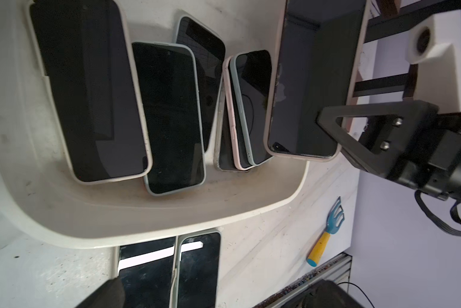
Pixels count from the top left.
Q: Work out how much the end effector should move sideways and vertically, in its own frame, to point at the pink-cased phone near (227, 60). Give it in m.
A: 0.007 m right, 0.096 m up.
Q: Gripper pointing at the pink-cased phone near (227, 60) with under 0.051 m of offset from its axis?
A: No
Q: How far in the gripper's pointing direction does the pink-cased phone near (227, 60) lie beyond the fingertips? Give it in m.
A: Approx. 0.240 m.
